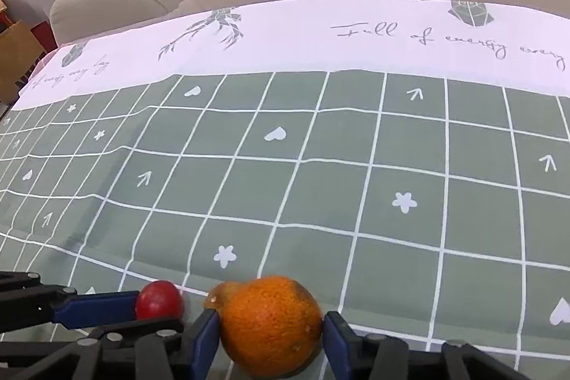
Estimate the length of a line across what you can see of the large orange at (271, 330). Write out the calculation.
True size ≈ 4.0 cm
Edge pixels: (269, 277), (273, 376)
Apparent size = √((273 - 269)² + (376 - 277)²) = 99 px
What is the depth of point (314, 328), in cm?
13.9
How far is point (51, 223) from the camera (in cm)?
27.2
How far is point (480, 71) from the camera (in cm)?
23.2
